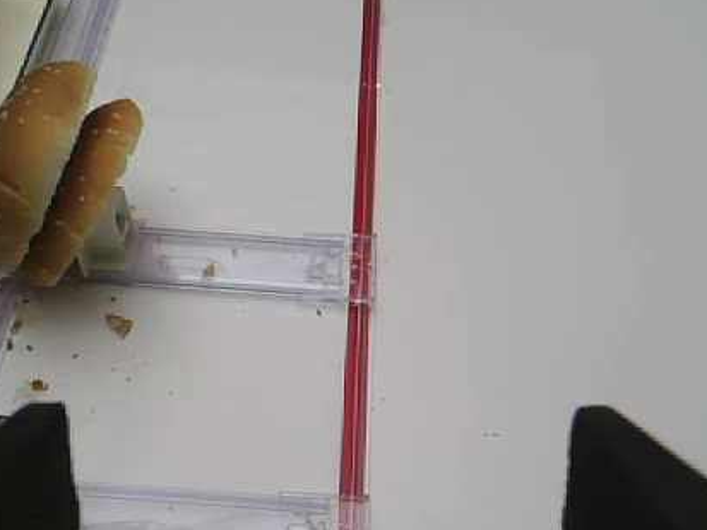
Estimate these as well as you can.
0.8 metres — is pixel (461, 9) closer than that to the camera? Yes or no?
Yes.
checking depth order, pixel (594, 164) or pixel (225, 426) nearer the camera?
pixel (225, 426)
Estimate the distance between the camera and pixel (632, 135). Give it in m. No need to be exact. Number only.
0.47
